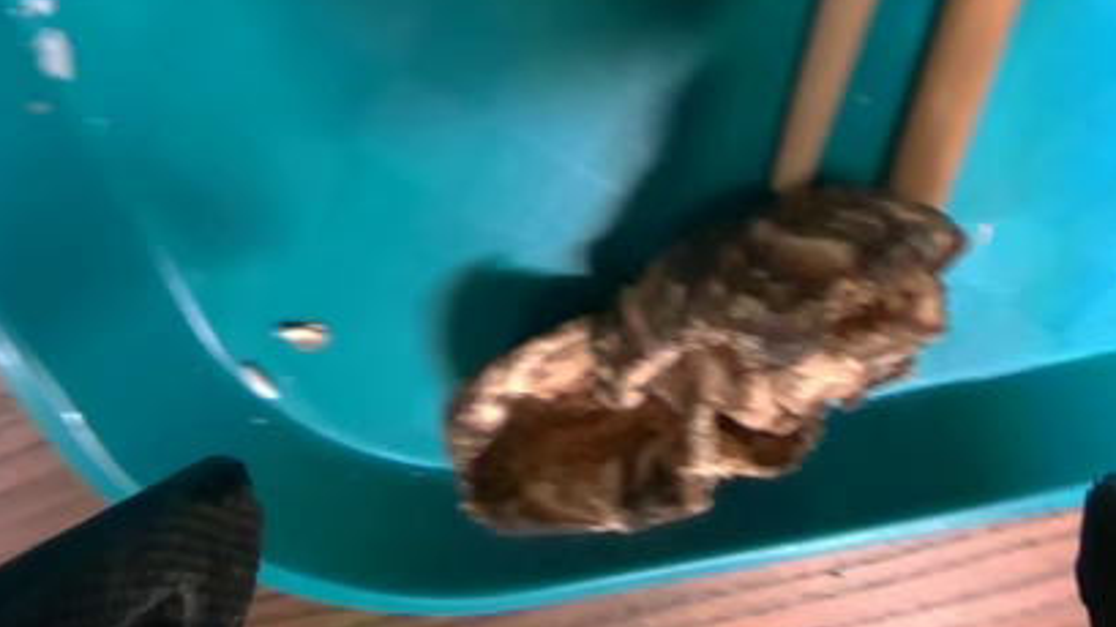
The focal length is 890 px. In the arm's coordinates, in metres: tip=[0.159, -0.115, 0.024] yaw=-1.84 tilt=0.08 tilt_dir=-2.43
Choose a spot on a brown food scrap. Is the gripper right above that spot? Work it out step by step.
Brown food scrap: pixel (667, 396)
Where the gripper would land: (659, 426)
Error right in the image: about 0.001 m
Error up in the image: about 0.002 m
Image right, in the arm's axes = (cos(yaw), sin(yaw)) = (cos(-1.84), sin(-1.84)) = (-0.266, -0.964)
Image up, in the arm's axes = (-sin(yaw), cos(yaw)) = (0.964, -0.266)
Move = error right * image right + error up * image up = 0.001 * (-0.266, -0.964) + 0.002 * (0.964, -0.266) = (0.002, -0.001) m
Target = tip + move = (0.159, -0.115) + (0.002, -0.001) = (0.161, -0.116) m
Distance to move = sqrt(0.002^2 + (-0.001)^2) = 0.002 m
Lined up (within 0.02 m)? 0.002 < 0.02, so yes
